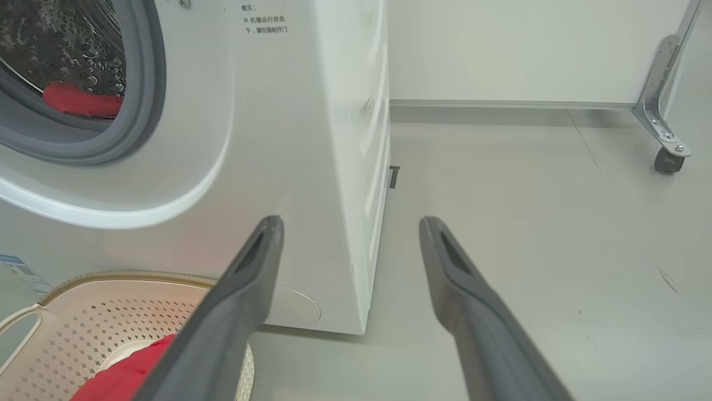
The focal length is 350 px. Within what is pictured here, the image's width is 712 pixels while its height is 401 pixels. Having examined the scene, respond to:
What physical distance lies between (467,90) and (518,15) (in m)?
0.176

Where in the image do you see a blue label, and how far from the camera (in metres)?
(14,267), 0.469 metres

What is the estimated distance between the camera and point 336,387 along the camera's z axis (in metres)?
0.426

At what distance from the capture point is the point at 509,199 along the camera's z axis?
66.4 centimetres

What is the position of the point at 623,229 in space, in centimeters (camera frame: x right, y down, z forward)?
(44.4, 4.8, 59.3)

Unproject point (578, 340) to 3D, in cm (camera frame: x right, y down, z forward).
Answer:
(28.5, 17.9, 45.9)

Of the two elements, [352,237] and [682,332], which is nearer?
[352,237]

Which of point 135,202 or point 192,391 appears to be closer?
point 192,391

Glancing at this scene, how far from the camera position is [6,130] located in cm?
32.1

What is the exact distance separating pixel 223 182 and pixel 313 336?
0.903ft

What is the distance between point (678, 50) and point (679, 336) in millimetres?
549

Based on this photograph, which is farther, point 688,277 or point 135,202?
point 688,277

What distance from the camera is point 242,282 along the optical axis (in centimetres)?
7.6

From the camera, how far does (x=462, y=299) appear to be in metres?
0.077

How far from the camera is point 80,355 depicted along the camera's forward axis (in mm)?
421

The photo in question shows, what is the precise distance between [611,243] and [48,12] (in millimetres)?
925

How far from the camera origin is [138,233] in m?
0.364

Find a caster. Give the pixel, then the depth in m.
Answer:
(663,159), 0.681 m

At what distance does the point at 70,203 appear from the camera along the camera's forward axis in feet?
1.228
